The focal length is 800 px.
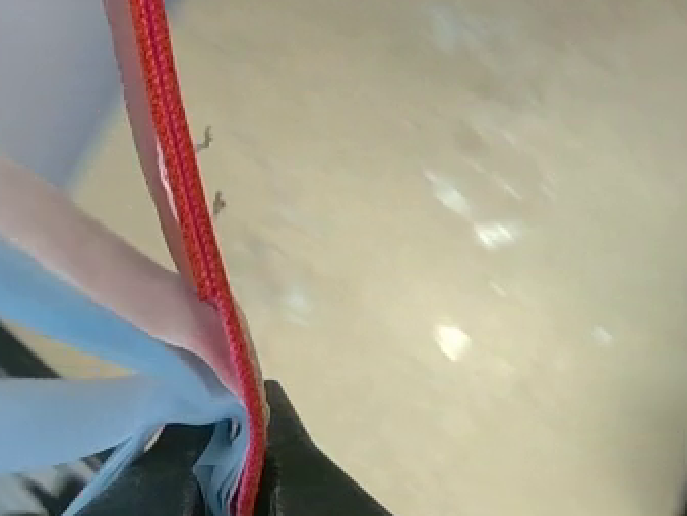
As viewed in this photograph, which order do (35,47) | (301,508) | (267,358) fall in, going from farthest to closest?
(35,47)
(267,358)
(301,508)

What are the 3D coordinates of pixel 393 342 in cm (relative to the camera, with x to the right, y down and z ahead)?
(3.0, 5.3, 50.8)

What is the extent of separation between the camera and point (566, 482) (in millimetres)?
450

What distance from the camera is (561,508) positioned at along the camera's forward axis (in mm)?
447

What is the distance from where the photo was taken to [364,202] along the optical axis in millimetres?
541

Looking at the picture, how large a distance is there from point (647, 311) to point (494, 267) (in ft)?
0.288

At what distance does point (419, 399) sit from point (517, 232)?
0.381 feet

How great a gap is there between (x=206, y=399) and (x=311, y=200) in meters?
0.457

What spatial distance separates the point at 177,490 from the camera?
90mm

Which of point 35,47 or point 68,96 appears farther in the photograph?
point 68,96

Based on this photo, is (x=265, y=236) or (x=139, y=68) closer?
(x=139, y=68)

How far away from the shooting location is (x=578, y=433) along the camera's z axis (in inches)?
17.90

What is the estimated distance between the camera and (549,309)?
478mm

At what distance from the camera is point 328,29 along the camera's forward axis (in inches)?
23.11

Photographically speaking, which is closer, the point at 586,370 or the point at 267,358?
the point at 586,370

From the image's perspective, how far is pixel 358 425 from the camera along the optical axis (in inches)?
19.76

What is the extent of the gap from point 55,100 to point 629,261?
442mm

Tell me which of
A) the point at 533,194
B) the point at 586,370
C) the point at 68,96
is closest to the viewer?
the point at 586,370

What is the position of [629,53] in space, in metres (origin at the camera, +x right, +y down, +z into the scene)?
(0.166, -0.119, 0.501)

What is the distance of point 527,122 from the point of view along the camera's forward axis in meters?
0.513

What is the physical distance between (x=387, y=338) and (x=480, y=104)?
0.524 ft

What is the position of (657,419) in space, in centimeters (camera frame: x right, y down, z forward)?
(16.6, 8.7, 44.2)

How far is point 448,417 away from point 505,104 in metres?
0.198
